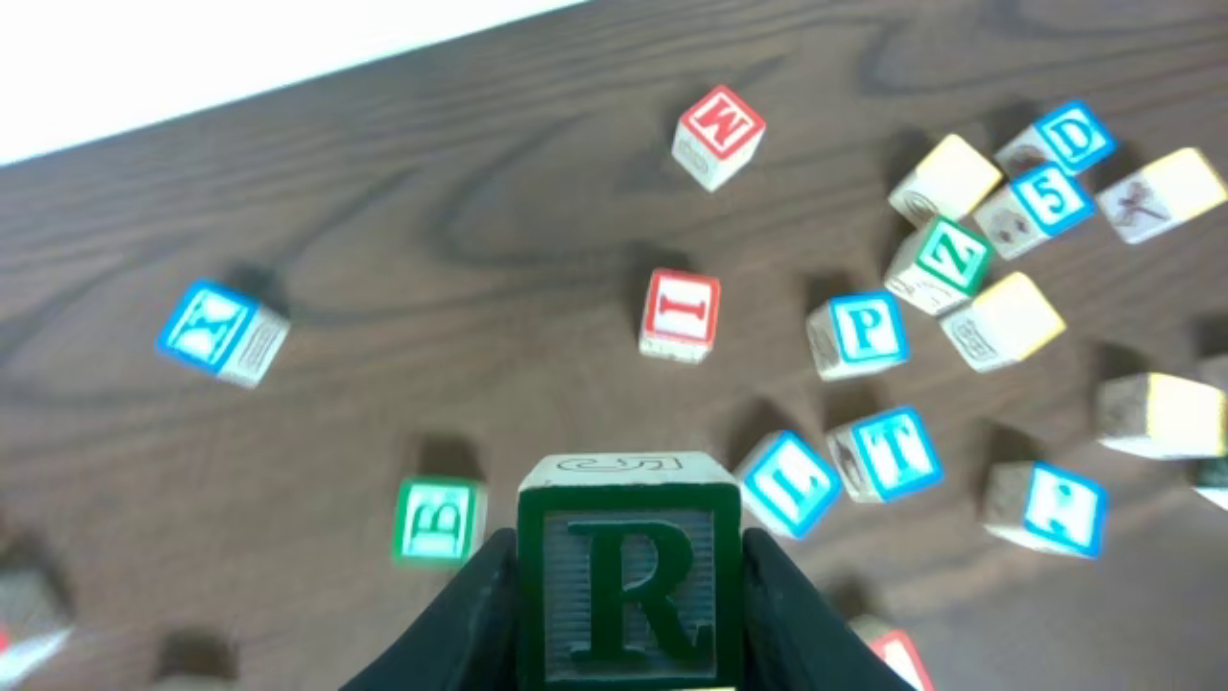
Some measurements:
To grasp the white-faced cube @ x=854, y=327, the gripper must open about forty millimetres.
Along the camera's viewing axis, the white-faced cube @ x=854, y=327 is two hundred sixty-six millimetres out.
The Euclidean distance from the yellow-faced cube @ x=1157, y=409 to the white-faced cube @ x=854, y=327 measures one hundred thirty-seven millimetres.
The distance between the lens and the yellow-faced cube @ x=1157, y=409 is two hundred sixty-six millimetres.
